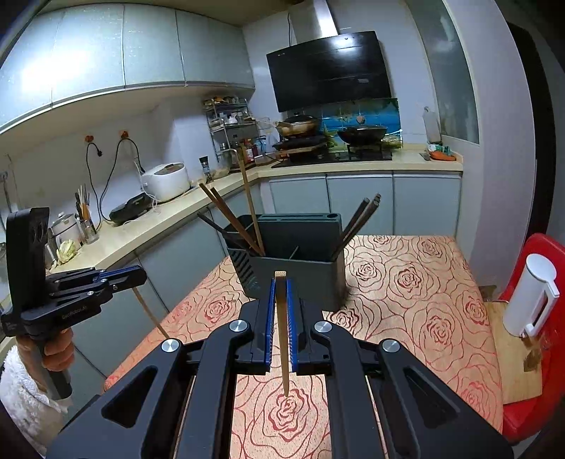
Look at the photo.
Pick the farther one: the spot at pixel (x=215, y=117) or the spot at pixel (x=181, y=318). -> the spot at pixel (x=215, y=117)
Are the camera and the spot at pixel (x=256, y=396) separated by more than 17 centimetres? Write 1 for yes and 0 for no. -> 1
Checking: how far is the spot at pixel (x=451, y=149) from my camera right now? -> 90.2 centimetres
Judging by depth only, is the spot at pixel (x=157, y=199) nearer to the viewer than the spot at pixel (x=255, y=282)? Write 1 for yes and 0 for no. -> 0
